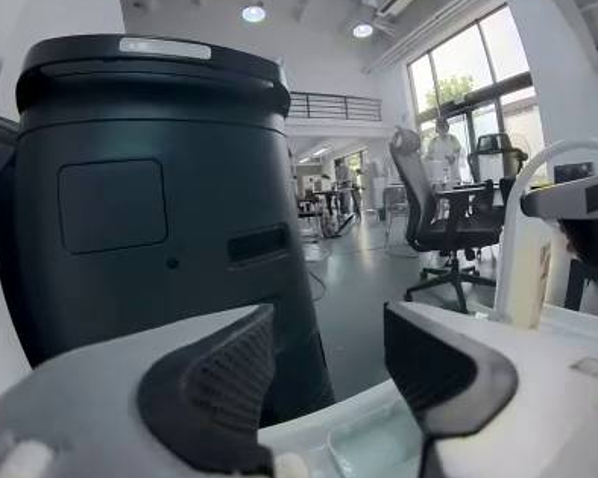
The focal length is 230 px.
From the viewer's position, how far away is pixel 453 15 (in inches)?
101.17

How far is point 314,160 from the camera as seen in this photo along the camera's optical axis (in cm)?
577.9

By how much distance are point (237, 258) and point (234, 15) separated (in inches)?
253.13

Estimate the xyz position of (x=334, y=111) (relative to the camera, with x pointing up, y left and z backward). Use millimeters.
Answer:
(3405, -917, -5446)

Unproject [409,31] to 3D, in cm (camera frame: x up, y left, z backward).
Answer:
(477.4, -250.4, -356.3)

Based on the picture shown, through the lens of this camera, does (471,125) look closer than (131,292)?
No

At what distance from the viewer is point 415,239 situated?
128.7cm

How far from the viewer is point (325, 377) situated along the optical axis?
0.569 m

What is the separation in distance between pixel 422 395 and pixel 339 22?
726.4 cm

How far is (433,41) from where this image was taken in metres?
3.611

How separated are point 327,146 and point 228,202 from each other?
597.7 centimetres

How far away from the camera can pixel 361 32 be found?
4132 millimetres

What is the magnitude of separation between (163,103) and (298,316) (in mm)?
451

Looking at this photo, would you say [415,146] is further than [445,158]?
No

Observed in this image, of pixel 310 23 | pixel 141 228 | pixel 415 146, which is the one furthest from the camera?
pixel 310 23

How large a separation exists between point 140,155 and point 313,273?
2.089 metres

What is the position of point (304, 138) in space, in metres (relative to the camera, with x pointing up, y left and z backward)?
(2.624, -0.106, -5.624)

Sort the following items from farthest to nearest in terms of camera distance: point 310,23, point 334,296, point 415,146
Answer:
point 310,23 > point 334,296 > point 415,146

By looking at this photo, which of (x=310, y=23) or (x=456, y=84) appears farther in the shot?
(x=310, y=23)

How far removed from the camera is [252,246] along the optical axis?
1.312 feet

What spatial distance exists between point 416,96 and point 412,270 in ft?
18.492

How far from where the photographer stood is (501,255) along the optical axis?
245 mm

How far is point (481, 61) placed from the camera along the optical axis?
9.400 ft
